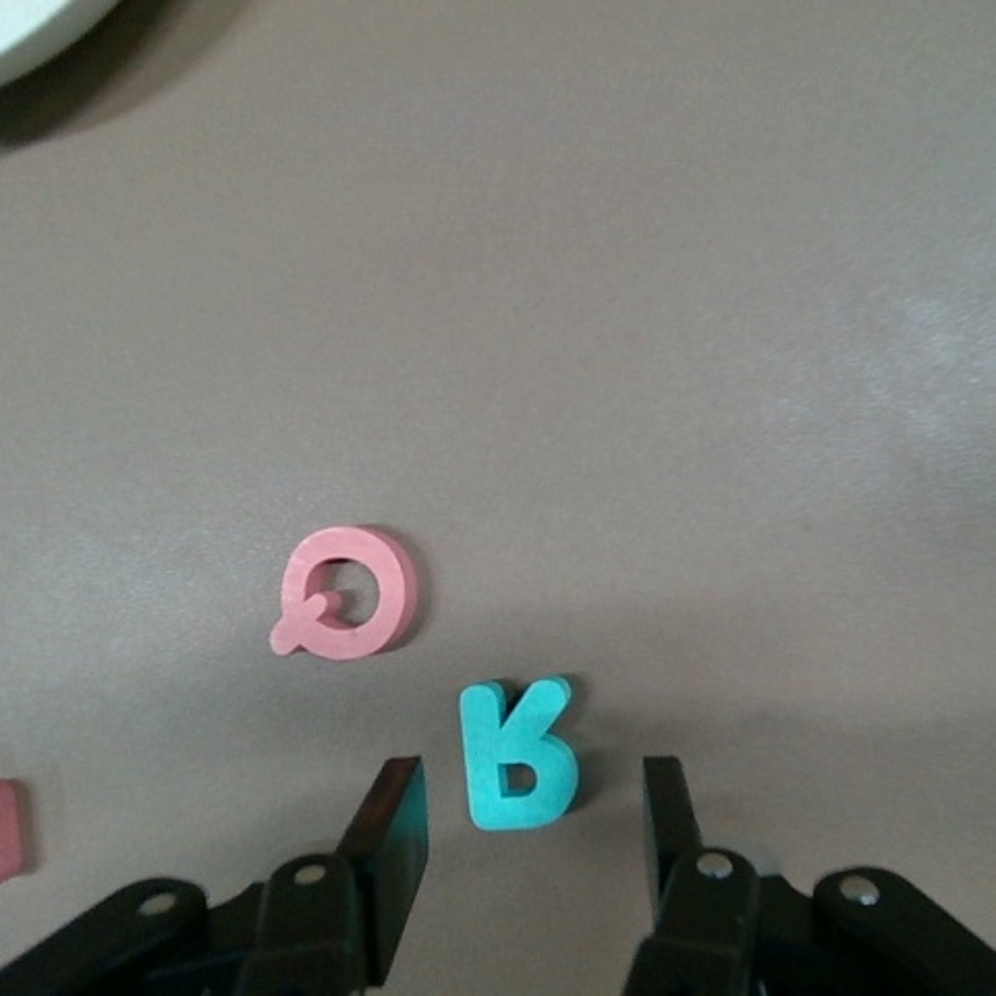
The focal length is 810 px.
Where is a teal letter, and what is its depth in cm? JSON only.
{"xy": [501, 741], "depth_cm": 18.8}
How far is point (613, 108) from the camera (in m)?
0.198
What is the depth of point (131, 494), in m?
0.211
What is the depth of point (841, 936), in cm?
10.1
